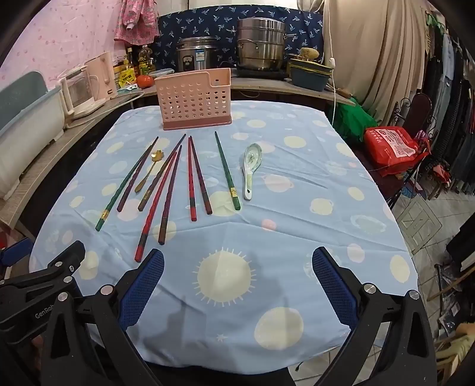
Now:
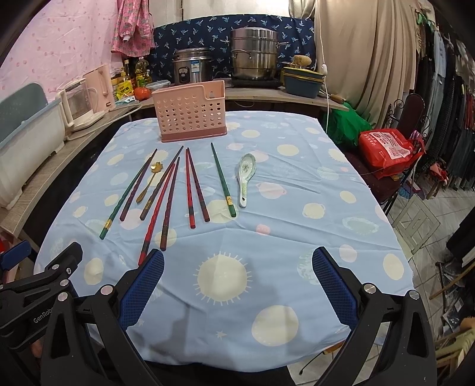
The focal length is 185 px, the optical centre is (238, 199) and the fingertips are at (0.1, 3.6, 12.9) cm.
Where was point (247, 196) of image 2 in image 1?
[252, 188]
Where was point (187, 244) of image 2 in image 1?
[187, 238]
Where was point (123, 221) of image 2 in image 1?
[120, 212]
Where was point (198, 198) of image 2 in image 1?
[200, 189]
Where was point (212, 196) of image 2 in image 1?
[215, 187]
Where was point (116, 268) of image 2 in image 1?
[112, 263]
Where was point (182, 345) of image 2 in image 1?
[181, 347]
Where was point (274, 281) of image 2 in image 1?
[280, 280]
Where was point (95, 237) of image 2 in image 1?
[91, 229]
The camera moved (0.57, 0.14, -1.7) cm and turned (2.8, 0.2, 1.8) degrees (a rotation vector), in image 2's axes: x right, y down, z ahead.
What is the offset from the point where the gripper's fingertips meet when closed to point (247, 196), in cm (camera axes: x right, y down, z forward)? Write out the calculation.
In image 1: (252, 188)
Lens distortion: small
With the camera's turn undone = (252, 188) rotated by (-2.8, -0.2, -1.8) degrees = (251, 197)
Parallax in x = 251 − 247 = 4 px, too small to triangulate
Depth by eye ≈ 30.5 cm
Right of the camera = (x − centre x) × depth / focal length = (247 − 238) × 30.5 / 185 = 1.5 cm
Down from the camera = (y − centre y) × depth / focal length = (196 − 199) × 30.5 / 185 = -0.5 cm
Offset = (right, down, depth) − fingertips = (1.5, -0.5, 30.5) − (0.1, 3.6, 12.9) = (1.4, -4.1, 17.6) cm
Between the fingers? no
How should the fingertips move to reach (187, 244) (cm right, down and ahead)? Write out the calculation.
In image 1: (187, 238)
Lens distortion: small
With the camera's turn undone = (187, 238) rotated by (-2.8, -0.2, -1.8) degrees = (187, 249)
Parallax in y = 249 − 244 = 5 px, too small to triangulate
Depth by eye ≈ 23.9 cm
Right of the camera ≈ -7.0 cm
Down from the camera ≈ 6.1 cm
Offset = (right, down, depth) − fingertips = (-7.0, 6.1, 23.9) − (0.1, 3.6, 12.9) = (-7.1, 2.5, 11.0) cm
Between the fingers? no
